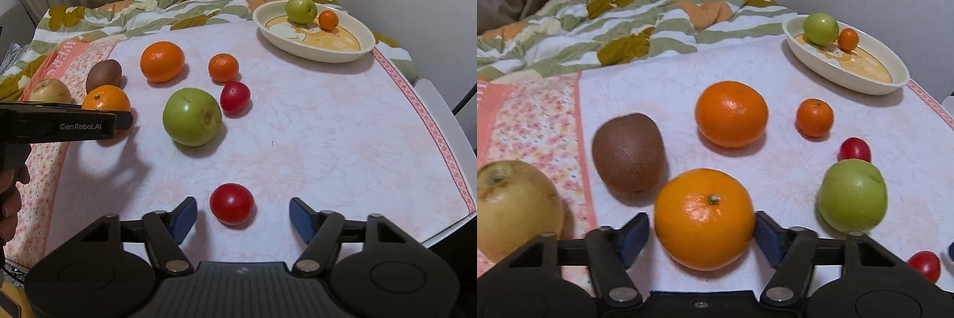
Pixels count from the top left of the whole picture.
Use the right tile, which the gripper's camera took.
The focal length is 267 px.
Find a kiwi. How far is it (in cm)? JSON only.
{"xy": [628, 155], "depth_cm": 16.8}
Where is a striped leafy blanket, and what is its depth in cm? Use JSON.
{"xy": [630, 27], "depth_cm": 76.1}
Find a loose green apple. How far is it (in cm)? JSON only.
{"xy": [853, 194], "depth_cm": 14.4}
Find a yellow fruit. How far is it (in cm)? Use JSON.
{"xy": [513, 208], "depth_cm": 11.7}
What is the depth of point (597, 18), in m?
0.86
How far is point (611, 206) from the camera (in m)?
0.18
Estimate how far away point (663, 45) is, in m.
0.60
